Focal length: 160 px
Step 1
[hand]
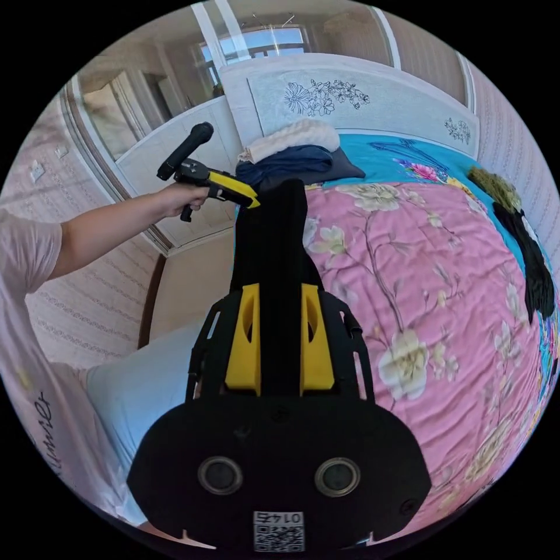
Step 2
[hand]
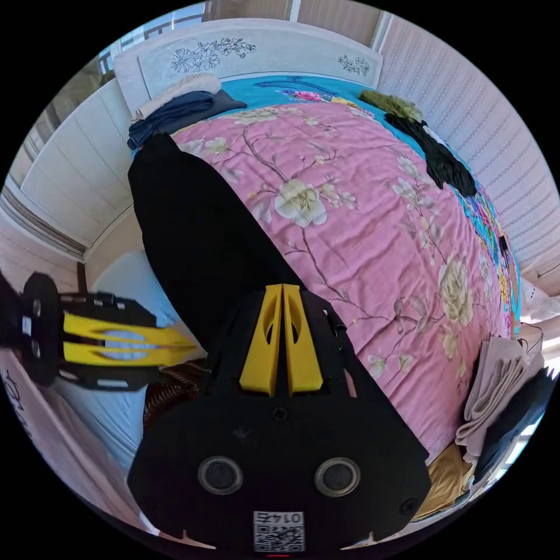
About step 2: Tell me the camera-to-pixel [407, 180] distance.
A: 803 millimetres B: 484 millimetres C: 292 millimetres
C
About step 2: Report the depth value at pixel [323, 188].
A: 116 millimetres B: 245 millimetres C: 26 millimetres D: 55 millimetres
B
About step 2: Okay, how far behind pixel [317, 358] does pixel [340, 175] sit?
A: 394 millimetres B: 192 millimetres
B
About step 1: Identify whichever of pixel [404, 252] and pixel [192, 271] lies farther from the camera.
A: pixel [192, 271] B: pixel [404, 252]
A
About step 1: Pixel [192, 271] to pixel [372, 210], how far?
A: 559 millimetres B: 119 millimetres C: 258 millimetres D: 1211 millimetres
D
